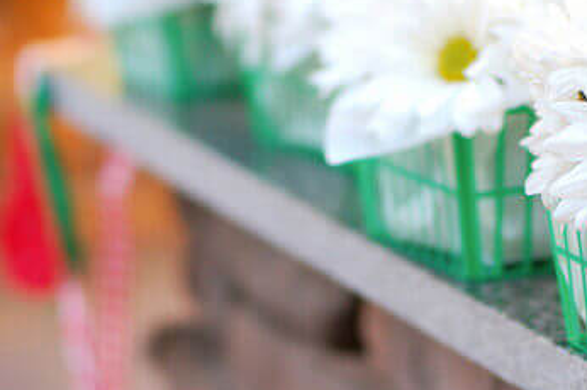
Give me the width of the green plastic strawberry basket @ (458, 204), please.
8.9 centimetres
